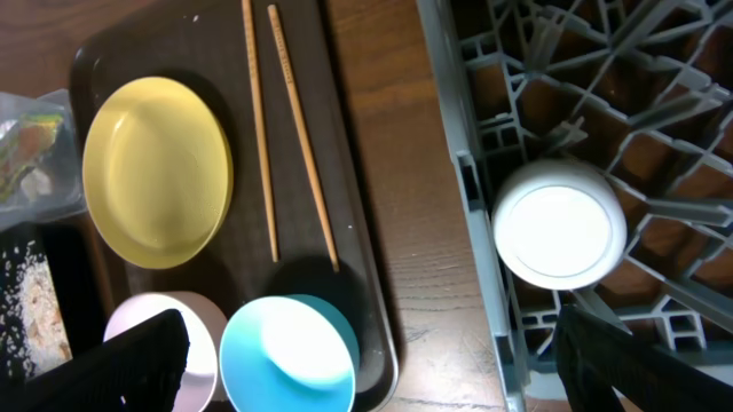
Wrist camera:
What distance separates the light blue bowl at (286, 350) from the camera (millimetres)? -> 338 mm
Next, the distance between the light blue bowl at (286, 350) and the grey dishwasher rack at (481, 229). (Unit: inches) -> 9.2 in
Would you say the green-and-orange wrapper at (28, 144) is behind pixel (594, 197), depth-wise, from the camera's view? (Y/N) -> Y
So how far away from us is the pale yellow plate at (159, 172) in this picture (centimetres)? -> 37.2 cm
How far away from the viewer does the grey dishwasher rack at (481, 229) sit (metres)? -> 0.187 m
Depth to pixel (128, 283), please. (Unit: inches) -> 15.6 in
